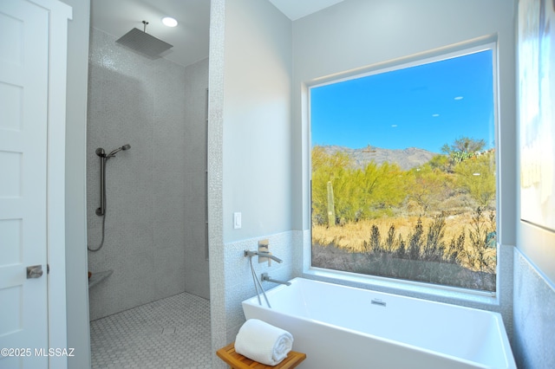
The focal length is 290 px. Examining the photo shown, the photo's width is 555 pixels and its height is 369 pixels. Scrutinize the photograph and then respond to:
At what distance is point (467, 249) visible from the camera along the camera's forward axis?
7.28ft

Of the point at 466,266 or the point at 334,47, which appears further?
the point at 334,47

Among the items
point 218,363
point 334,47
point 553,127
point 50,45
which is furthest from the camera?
point 334,47

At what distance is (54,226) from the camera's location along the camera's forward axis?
1.74 m

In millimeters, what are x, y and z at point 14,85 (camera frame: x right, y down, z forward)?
(-1471, -555, 1618)

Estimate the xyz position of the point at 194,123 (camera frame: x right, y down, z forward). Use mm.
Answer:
(-1113, -822, 3891)

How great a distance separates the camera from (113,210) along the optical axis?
3254mm

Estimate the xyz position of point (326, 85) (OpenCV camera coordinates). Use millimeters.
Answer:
(493, -1000, 2914)

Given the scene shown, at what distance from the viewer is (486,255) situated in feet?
7.04

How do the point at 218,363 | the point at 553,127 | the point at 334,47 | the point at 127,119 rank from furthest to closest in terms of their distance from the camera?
the point at 127,119, the point at 334,47, the point at 218,363, the point at 553,127

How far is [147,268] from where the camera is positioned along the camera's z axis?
11.6 feet

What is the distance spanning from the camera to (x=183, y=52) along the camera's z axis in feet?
12.0

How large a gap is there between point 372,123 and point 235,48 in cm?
138

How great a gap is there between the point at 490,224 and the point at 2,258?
3109mm

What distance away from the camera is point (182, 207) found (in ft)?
13.0

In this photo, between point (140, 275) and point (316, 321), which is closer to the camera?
point (316, 321)

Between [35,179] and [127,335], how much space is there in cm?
185

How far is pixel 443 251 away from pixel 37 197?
284 centimetres

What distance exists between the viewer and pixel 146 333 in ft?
9.27

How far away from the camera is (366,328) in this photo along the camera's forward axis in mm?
2271

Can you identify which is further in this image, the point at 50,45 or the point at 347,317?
the point at 347,317

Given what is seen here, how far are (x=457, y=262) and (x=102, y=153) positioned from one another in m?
3.52

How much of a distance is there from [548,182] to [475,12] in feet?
5.79
